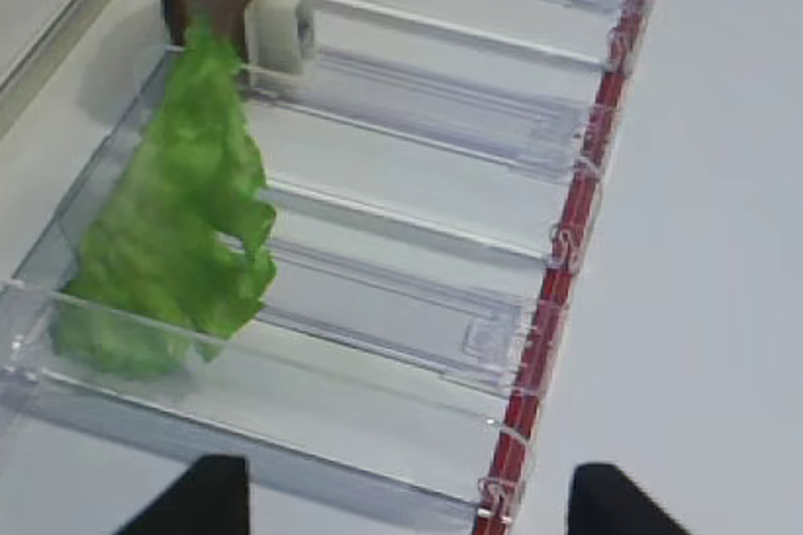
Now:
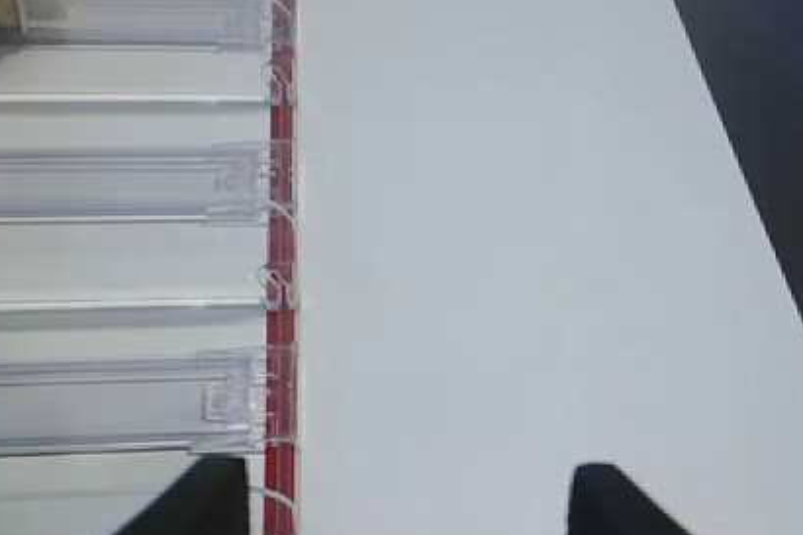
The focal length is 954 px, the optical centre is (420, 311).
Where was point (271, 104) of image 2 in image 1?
[605, 69]
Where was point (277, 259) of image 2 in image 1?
[570, 221]
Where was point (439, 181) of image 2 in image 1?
[754, 188]
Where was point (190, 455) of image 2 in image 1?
[440, 379]
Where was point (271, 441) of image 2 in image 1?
[518, 390]
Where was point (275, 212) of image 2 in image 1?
[581, 174]
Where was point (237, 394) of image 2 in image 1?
[499, 337]
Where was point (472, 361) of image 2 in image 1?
[738, 378]
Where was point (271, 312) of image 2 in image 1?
[551, 269]
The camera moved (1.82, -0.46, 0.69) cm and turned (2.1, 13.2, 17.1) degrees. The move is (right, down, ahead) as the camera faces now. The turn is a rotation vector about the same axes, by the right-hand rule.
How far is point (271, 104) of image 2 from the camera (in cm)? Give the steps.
Same point in image 1: (605, 69)
Lens distortion: small
Corrected for the turn = (605, 69) rotated by (-2.1, -13.2, -17.1) degrees = (313, 97)
Shift in x = 313 - 271 = 42 px
Pixels from centre = 313 - 420 = -107 px
Depth = (focal length * move right - pixels from centre * move ahead) / shift = (954 * 1.82 - (-107) * 0.69) / 42 = (1736.28 - (-73.83)) / 42 = 1810.11 / 42 = 43.1 cm
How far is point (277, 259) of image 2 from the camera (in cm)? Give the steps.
Same point in image 1: (570, 221)
Lens distortion: small
Corrected for the turn = (570, 221) rotated by (-2.1, -13.2, -17.1) degrees = (324, 249)
Shift in x = 324 - 277 = 47 px
Pixels from centre = 324 - 420 = -96 px
Depth = (focal length * move right - pixels from centre * move ahead) / shift = (954 * 1.82 - (-96) * 0.69) / 47 = (1736.28 - (-66.24)) / 47 = 1802.52 / 47 = 38.4 cm
